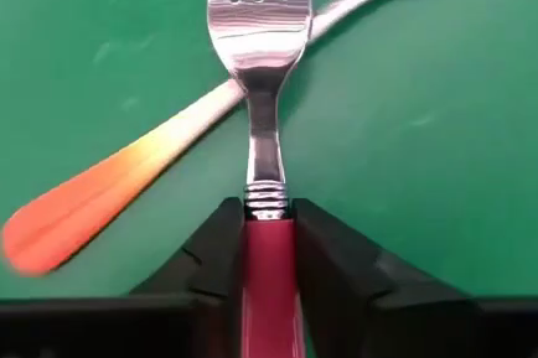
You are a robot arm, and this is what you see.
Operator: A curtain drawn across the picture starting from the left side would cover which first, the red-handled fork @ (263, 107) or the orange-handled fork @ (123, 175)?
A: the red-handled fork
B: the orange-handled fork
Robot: B
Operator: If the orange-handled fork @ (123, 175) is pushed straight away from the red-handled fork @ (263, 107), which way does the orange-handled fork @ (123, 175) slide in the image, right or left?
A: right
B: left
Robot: B
